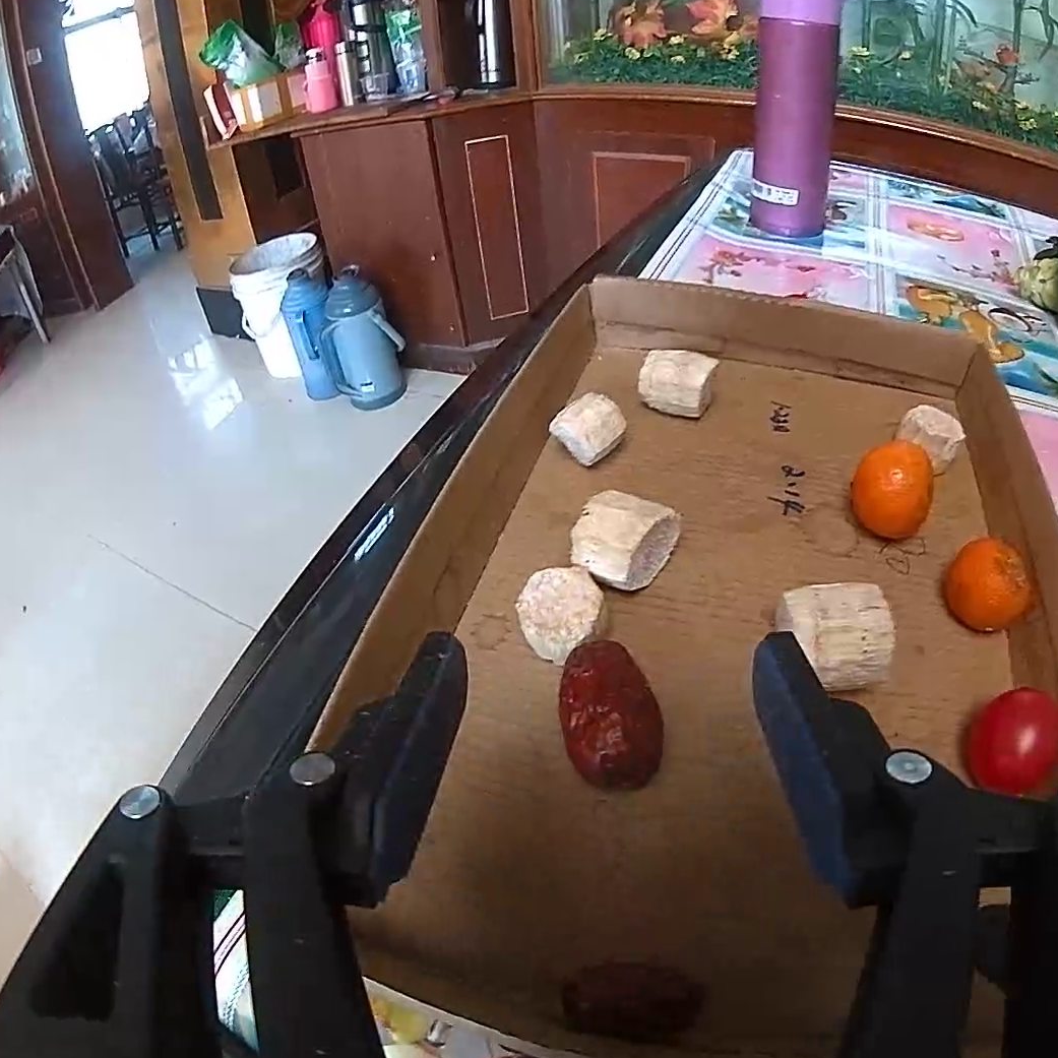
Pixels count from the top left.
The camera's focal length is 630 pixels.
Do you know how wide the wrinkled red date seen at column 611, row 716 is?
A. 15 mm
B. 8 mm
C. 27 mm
C
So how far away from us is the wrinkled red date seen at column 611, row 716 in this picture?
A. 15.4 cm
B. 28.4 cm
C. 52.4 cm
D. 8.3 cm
A
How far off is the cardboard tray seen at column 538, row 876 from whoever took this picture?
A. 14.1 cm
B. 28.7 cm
A
